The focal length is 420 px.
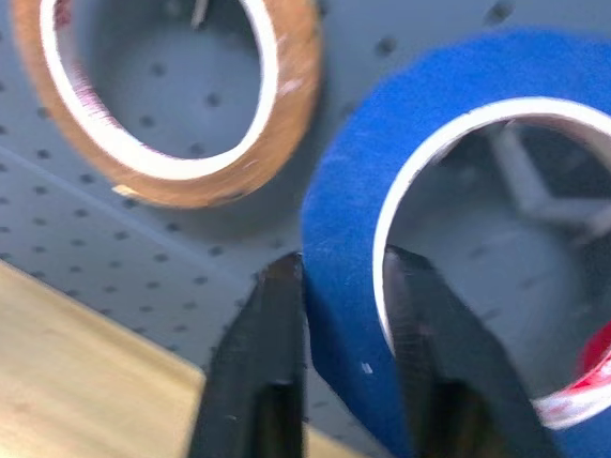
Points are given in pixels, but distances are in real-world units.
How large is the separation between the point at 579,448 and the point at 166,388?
0.227 meters

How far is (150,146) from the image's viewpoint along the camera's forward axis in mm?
173

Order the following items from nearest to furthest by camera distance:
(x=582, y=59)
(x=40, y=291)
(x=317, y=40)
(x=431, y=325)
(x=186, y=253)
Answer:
(x=431, y=325), (x=582, y=59), (x=317, y=40), (x=186, y=253), (x=40, y=291)

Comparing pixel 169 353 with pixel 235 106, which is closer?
pixel 235 106

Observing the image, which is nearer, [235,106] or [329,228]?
[329,228]

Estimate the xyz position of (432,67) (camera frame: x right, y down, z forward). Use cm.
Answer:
(2.9, -3.6, 9.4)

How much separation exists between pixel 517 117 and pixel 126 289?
0.226m

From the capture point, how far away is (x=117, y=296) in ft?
0.844

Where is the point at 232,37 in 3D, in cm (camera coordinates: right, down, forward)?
(-2.5, -6.5, 14.2)

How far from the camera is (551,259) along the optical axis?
0.520ft

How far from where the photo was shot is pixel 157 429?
24.7 cm

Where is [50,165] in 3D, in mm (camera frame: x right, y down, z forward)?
(-124, -31, 203)

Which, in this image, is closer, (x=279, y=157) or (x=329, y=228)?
(x=329, y=228)

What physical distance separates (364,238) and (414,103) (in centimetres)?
3.2

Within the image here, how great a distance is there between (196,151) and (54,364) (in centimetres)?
17.0

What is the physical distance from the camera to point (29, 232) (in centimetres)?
24.1

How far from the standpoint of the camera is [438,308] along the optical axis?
7.5cm

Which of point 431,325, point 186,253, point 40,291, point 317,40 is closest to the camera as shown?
point 431,325

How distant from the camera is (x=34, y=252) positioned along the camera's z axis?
252 mm

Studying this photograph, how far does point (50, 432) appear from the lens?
22.5 cm

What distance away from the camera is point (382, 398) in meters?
0.093

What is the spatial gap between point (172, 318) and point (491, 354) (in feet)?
0.724
